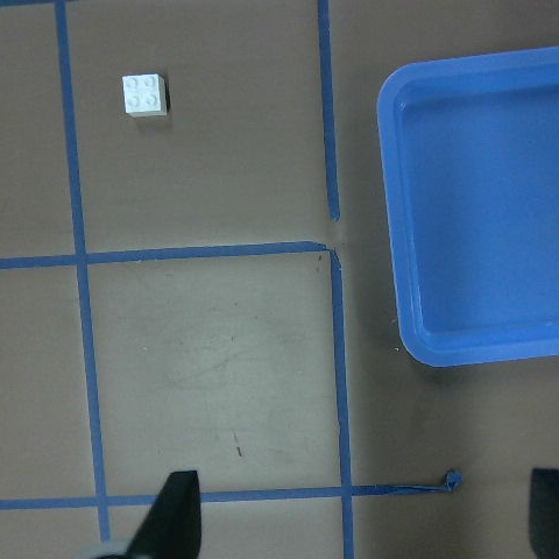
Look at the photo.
Input: Could the gripper sweep through the whole right half of the photo and hit the tray located at (538, 168)?
Options: no | yes
Output: yes
Input: If the camera had to face the white block located at (144, 99) squarely, which way would it rotate, left or right?
Options: left | right
Output: left
